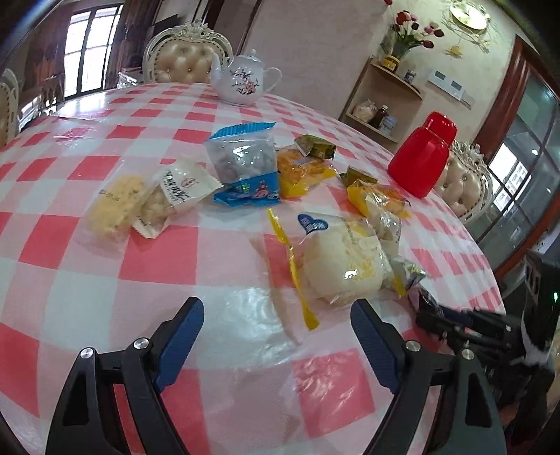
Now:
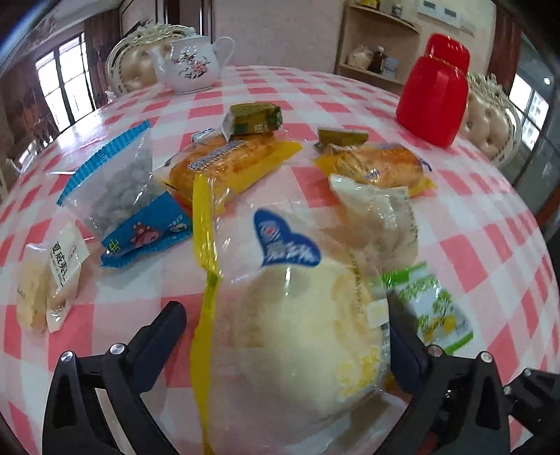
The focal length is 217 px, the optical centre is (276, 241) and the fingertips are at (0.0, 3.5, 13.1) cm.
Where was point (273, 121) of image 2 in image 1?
[330, 153]
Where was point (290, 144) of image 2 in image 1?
[329, 171]
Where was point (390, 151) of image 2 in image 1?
[388, 190]
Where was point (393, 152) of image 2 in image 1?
[389, 191]
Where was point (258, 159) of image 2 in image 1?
[317, 172]
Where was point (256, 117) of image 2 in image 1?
[323, 147]
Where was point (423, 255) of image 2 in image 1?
[401, 252]
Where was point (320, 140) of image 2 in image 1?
[347, 174]
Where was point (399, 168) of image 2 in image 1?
[393, 201]
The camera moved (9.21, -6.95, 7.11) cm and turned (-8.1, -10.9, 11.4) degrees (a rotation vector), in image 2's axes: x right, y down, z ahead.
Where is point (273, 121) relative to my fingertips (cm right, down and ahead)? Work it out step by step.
Same point in image 1: (330, 153)
Lens distortion: too large to triangulate
Depth by eye ≈ 15.8 cm
Right of the camera ≈ -0.3 cm
Down from the camera ≈ -9.8 cm
From the fingertips = (right, down, depth) − fingertips = (-0.3, -9.8, 15.8) − (0.0, 3.5, 13.1) = (-0.3, -13.3, 2.7) cm
Would the fingertips close on that exact spot? no
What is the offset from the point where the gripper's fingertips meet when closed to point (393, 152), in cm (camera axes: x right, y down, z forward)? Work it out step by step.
Same point in image 1: (389, 191)
Lens distortion: too large to triangulate
Depth by eye ≈ 17.3 cm
Right of the camera ≈ 11.2 cm
Down from the camera ≈ -8.5 cm
From the fingertips = (right, down, depth) − fingertips = (11.2, -8.5, 17.3) − (0.0, 3.5, 13.1) = (11.2, -12.0, 4.2) cm
Would the fingertips close on that exact spot? no
